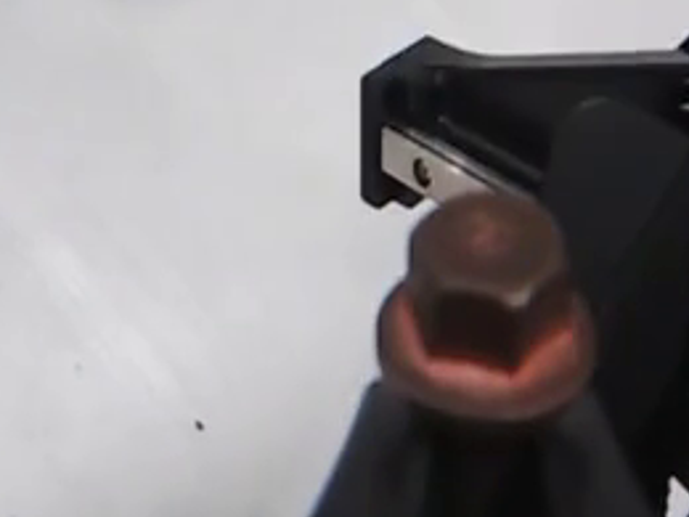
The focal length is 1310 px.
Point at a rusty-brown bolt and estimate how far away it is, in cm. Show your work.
Location: (486, 338)
Endpoints: (486, 194), (486, 420)
Size in the image = 420 - 194 = 226 px
True size ~ 1.7 cm
Distance = focal length * true size / size in the image = 1310 * 1.7 / 226 = 9.9 cm
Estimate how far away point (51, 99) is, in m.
0.467
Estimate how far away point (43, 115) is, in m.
0.461
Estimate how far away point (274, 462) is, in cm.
42.4
